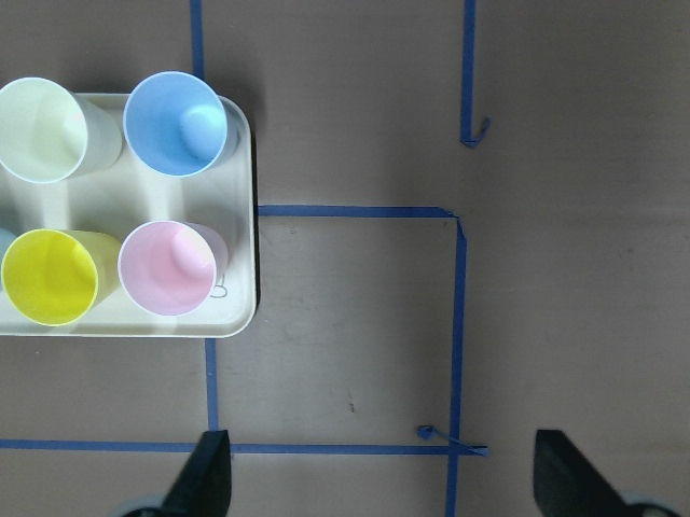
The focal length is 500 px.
[request] How far is the paper cup at pixel <58, 271> in front of your fingers, counting only the gripper's forward direction? Reply in plain English.
[reply] The fingertips would come level with the paper cup at pixel <58, 271> after a forward move of 28.4 centimetres.
[request] Aligning with the paper cup at pixel <58, 271>. Lateral correction? Vertical correction? Reply in plain English.
[reply] In the wrist camera view, aligning the jaws with the paper cup at pixel <58, 271> takes a move of 27.1 centimetres to the left and 1.5 centimetres up.
